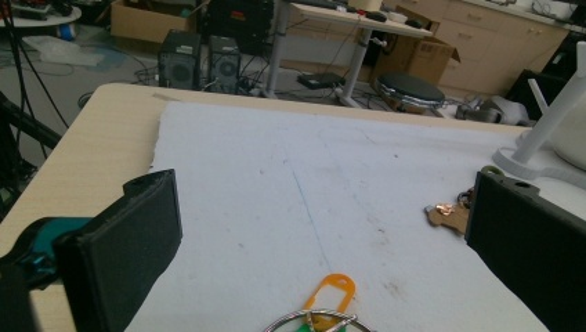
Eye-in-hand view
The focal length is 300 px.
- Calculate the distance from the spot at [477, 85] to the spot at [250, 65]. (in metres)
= 1.9
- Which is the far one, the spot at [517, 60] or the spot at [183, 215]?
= spot at [517, 60]
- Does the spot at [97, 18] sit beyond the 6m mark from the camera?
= Nope
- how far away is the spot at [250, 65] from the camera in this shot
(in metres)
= 2.2
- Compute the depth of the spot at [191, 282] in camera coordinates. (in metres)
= 0.2
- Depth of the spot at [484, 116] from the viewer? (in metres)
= 2.2
